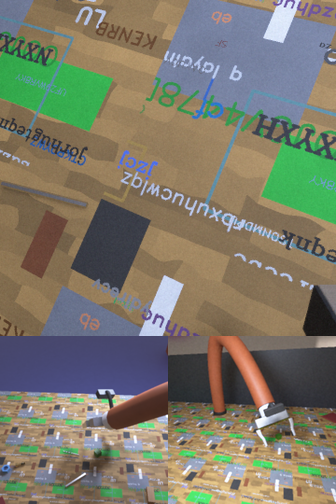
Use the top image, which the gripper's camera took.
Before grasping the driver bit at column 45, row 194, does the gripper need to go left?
Yes.
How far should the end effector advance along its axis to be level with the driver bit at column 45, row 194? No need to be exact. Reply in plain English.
Projected onto the approach axis, the distance from the fingertips to the driver bit at column 45, row 194 comes to 8 cm.
